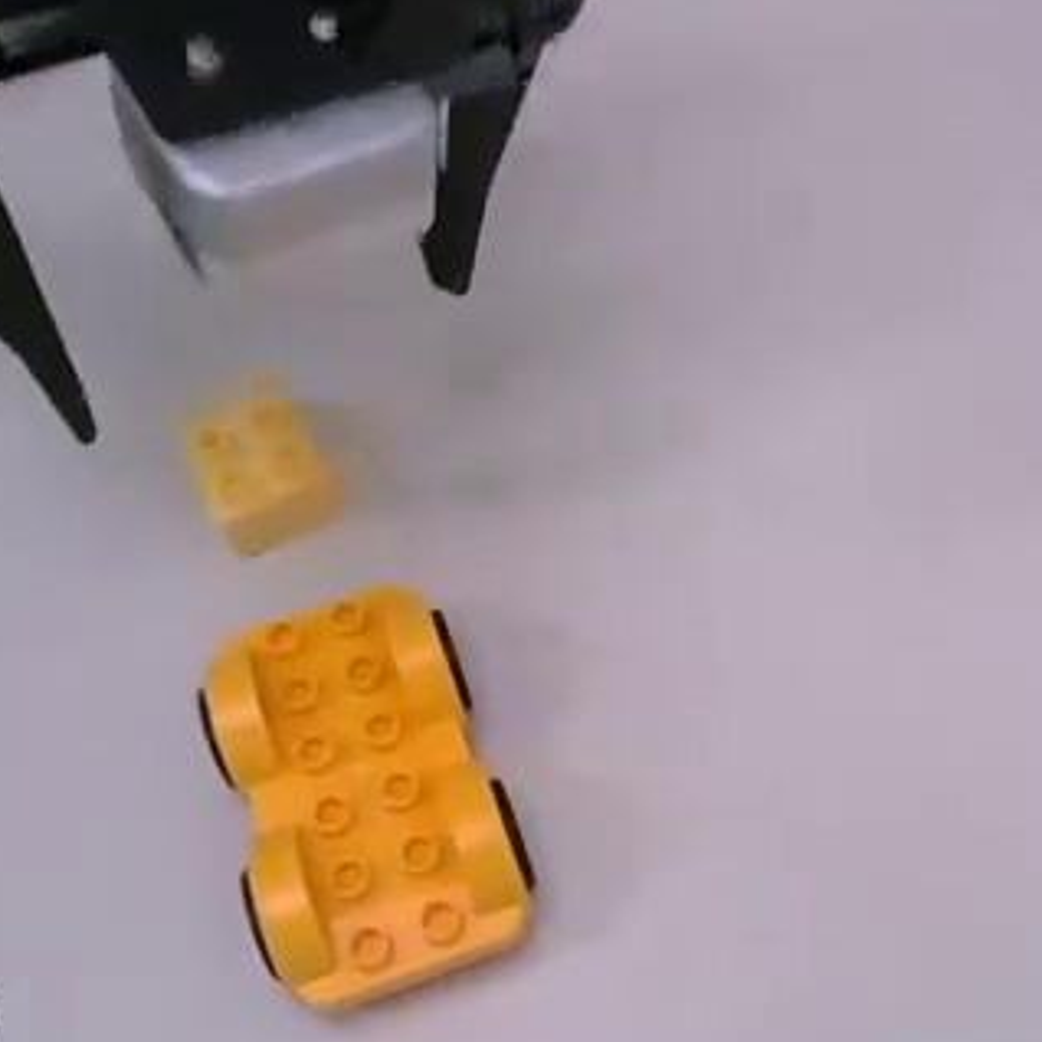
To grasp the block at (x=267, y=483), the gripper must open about 0.031 m.
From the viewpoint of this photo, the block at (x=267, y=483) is 0.337 m away.
